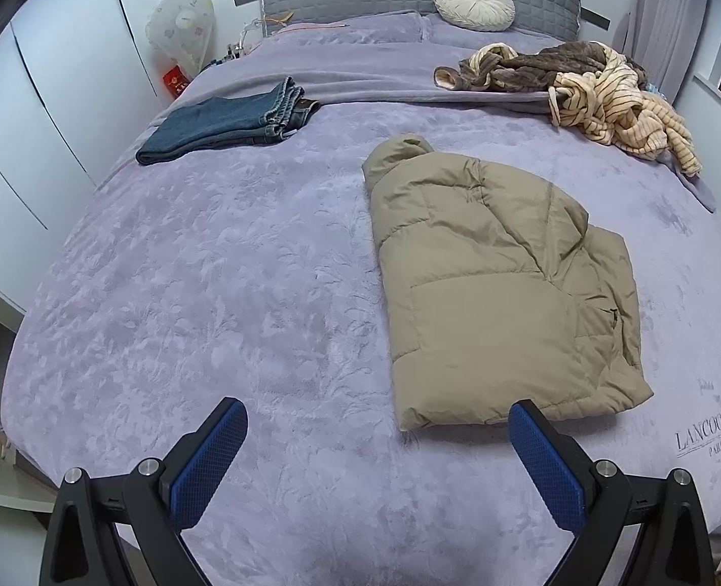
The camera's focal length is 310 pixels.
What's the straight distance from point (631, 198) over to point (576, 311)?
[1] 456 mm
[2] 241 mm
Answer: 1
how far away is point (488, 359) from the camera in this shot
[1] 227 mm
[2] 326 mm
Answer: 1
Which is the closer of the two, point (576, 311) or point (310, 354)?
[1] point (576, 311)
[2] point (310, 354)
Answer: 1
